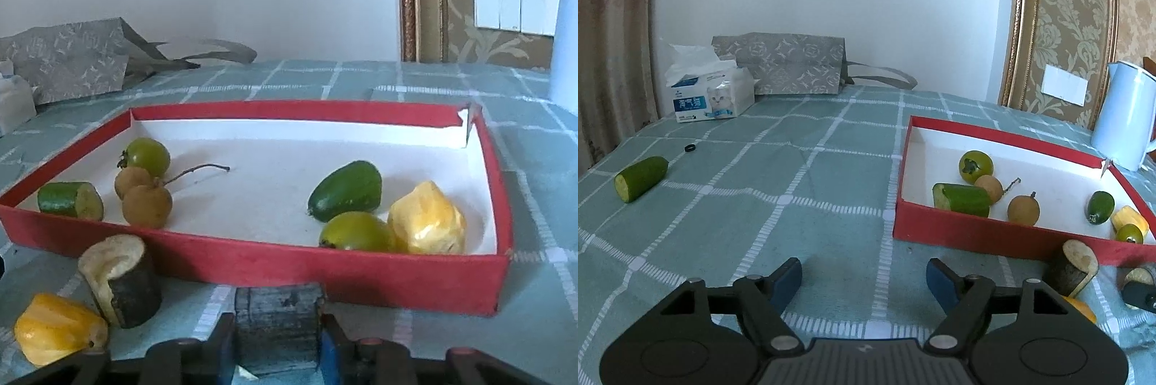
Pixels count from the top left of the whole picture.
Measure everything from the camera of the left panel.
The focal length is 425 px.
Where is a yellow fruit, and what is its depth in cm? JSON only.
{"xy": [427, 220], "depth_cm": 19.6}
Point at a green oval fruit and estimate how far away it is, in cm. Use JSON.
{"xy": [346, 191], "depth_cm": 23.4}
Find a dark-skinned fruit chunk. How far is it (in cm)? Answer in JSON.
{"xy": [277, 327], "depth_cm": 12.8}
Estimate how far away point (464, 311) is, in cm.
17.5
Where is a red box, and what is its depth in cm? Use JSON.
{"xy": [232, 264], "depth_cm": 19.6}
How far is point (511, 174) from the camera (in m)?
0.28
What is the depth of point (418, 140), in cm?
32.2
